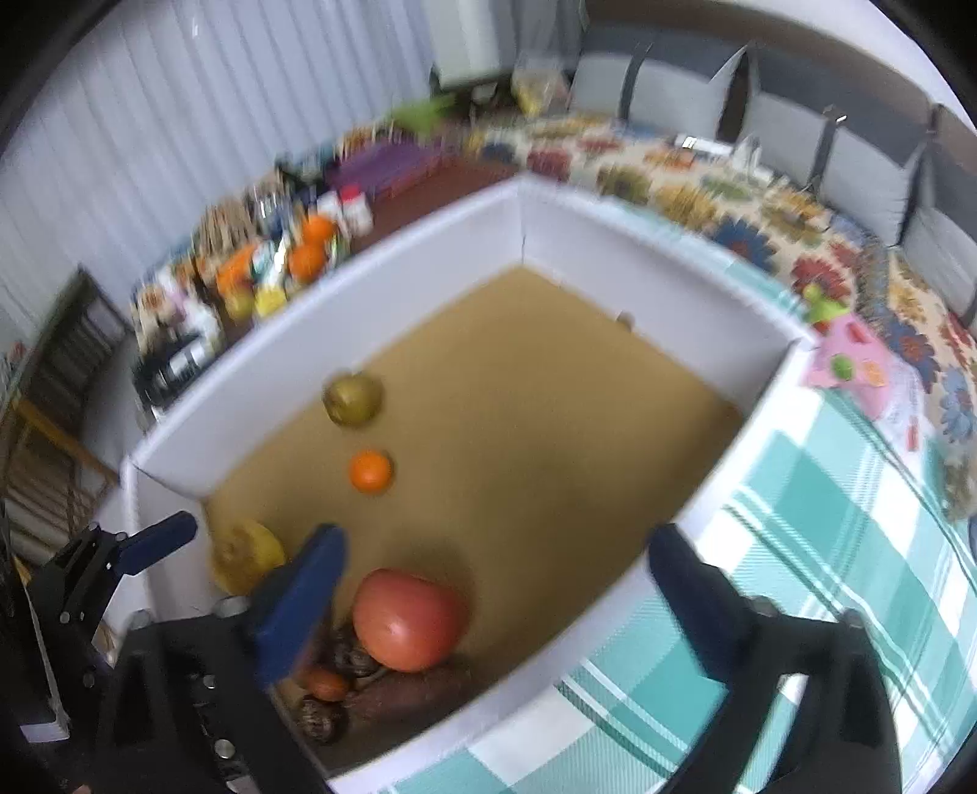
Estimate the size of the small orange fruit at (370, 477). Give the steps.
Actual span ≈ 3.3 cm
Edge pixels: (370, 449), (370, 493)
Apparent span = 493 − 449 = 44 px
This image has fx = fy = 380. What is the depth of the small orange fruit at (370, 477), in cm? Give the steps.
Depth = focal length × actual span / apparent span = 380 × 3.3 / 44 = 28.5 cm
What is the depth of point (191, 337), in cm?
49.2
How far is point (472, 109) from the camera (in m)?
0.988
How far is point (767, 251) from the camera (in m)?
0.509
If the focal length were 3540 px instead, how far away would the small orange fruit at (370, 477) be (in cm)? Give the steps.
Depth = focal length × actual span / apparent span = 3540 × 3.3 / 44 = 265.5 cm
